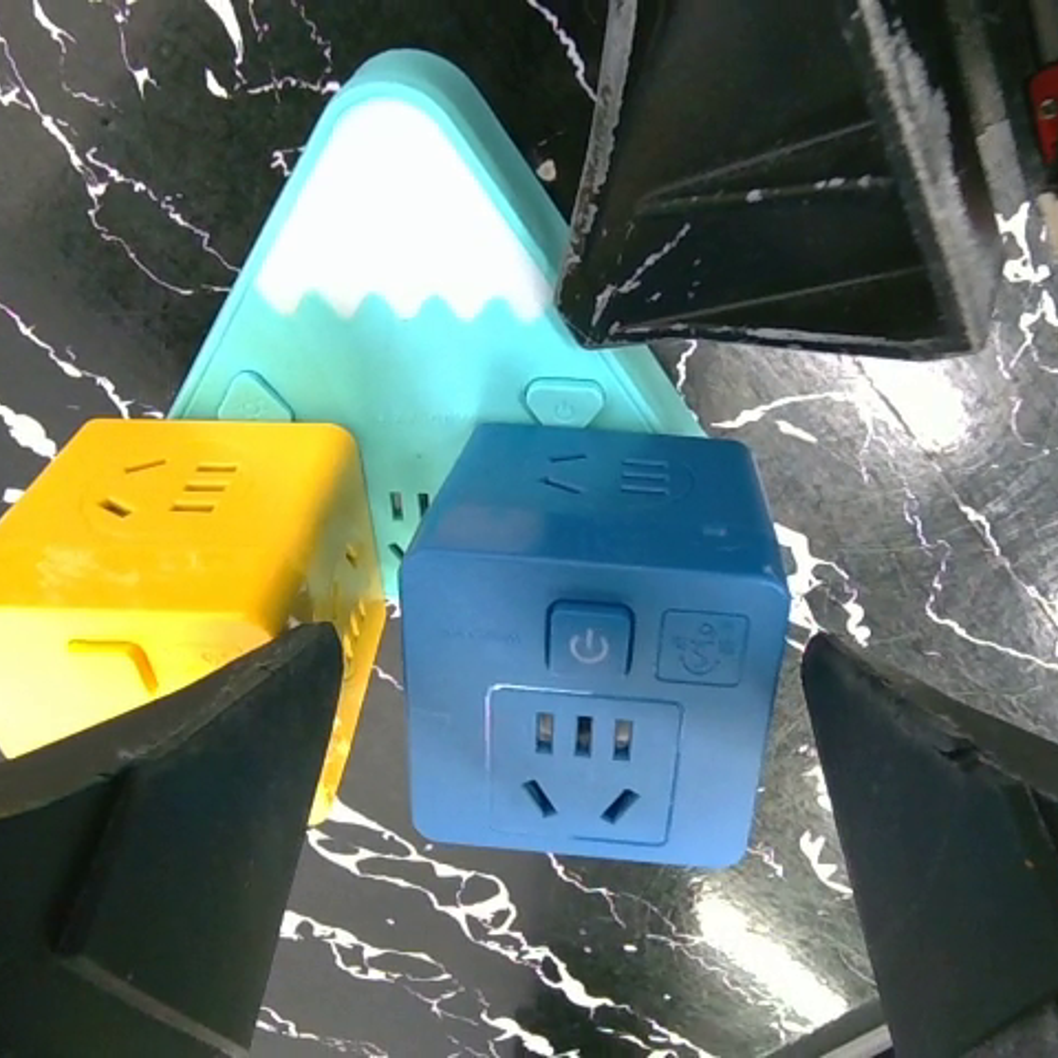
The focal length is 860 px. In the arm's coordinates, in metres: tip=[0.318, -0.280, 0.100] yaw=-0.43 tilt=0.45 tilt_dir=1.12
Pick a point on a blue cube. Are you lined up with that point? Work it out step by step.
Blue cube: pixel (596, 600)
Going straight down, the gripper lands at: (571, 648)
Gap right in the picture ≈ 0.003 m
Gap up in the picture ≈ 0.017 m
Picture right, in the arm's axes = (cos(yaw), sin(yaw)) = (cos(-0.43), sin(-0.43)) = (0.909, -0.417)
Picture up, in the arm's axes = (-sin(yaw), cos(yaw)) = (0.417, 0.909)
Move = gap right * picture right + gap up * picture up = 0.003 * (0.909, -0.417) + 0.017 * (0.417, 0.909) = (0.010, 0.014) m
Goal = tip + move = (0.318, -0.280) + (0.010, 0.014) = (0.328, -0.266) m
Distance to move = sqrt(0.010^2 + 0.014^2) = 0.017 m
Lined up (within 0.02 m)? 0.017 < 0.02, so yes
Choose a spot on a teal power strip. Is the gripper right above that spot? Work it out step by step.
Teal power strip: pixel (391, 314)
Going straight down, the gripper lands at: (571, 648)
Gap right in the picture ≈ -0.036 m
Gap up in the picture ≈ 0.050 m
Picture right, in the arm's axes = (cos(yaw), sin(yaw)) = (cos(-0.43), sin(-0.43)) = (0.909, -0.417)
Picture up, in the arm's axes = (-sin(yaw), cos(yaw)) = (0.417, 0.909)
Move = gap right * picture right + gap up * picture up = -0.036 * (0.909, -0.417) + 0.050 * (0.417, 0.909) = (-0.012, 0.060) m
Goal = tip + move = (0.318, -0.280) + (-0.012, 0.060) = (0.306, -0.220) m
Distance to move = sqrt((-0.012)^2 + 0.060^2) = 0.061 m
Lined up (within 0.02 m)? 0.061 >= 0.02, so no
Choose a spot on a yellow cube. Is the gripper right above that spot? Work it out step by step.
Yellow cube: pixel (170, 545)
Going straight down, the gripper lands at: (571, 648)
Gap right in the picture ≈ -0.070 m
Gap up in the picture ≈ 0.016 m
Picture right, in the arm's axes = (cos(yaw), sin(yaw)) = (cos(-0.43), sin(-0.43)) = (0.909, -0.417)
Picture up, in the arm's axes = (-sin(yaw), cos(yaw)) = (0.417, 0.909)
Move = gap right * picture right + gap up * picture up = -0.070 * (0.909, -0.417) + 0.016 * (0.417, 0.909) = (-0.057, 0.044) m
Goal = tip + move = (0.318, -0.280) + (-0.057, 0.044) = (0.261, -0.236) m
Distance to move = sqrt((-0.057)^2 + 0.044^2) = 0.072 m
Lined up (within 0.02 m)? 0.072 >= 0.02, so no
